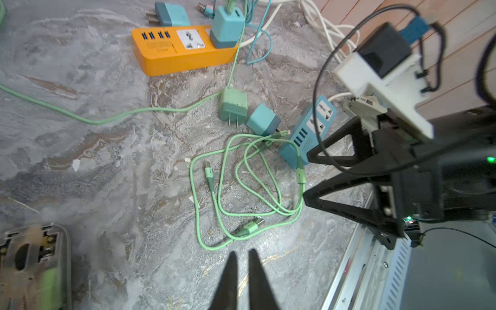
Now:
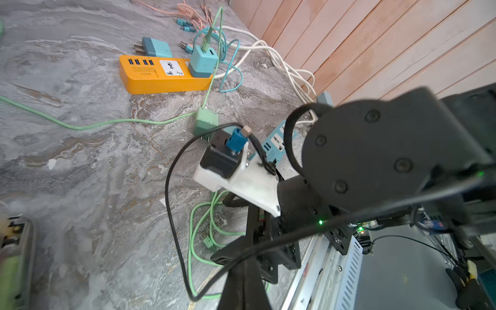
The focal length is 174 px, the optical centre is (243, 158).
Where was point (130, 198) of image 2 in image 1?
[159, 198]
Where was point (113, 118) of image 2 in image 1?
[132, 108]
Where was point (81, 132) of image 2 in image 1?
[101, 126]
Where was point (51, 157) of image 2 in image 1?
[75, 158]
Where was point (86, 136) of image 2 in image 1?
[106, 130]
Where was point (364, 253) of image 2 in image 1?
[413, 246]
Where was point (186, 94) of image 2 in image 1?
[208, 71]
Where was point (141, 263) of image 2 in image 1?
[176, 267]
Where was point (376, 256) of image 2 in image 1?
[427, 250]
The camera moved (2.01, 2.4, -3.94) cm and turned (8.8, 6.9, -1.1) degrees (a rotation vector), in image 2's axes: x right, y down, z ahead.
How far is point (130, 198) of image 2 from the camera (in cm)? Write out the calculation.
Match in image 1: (159, 198)
Lens distortion: small
With the camera's turn undone = (159, 198) rotated by (-8.8, -6.9, 1.1) degrees = (125, 229)
Parallax in y = 229 - 198 = 31 px
Pixels from centre = 229 - 158 = 71 px
Depth = (focal length · move down - pixels from centre · move ahead) / parallax = (174 · 2.4 - 71 · (-3.94)) / 31 = (417.6 - (-279.74)) / 31 = 697.34 / 31 = 22.5 cm
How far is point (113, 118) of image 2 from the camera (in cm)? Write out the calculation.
Match in image 1: (132, 108)
Lens distortion: small
With the camera's turn undone = (132, 108) rotated by (-8.8, -6.9, 1.1) degrees = (105, 130)
Parallax in y = 130 - 118 = 12 px
Pixels from centre = 130 - 158 = -28 px
Depth = (focal length · move down - pixels from centre · move ahead) / parallax = (174 · 2.4 - (-28) · (-3.94)) / 12 = (417.6 - 110.32) / 12 = 307.28 / 12 = 25.6 cm
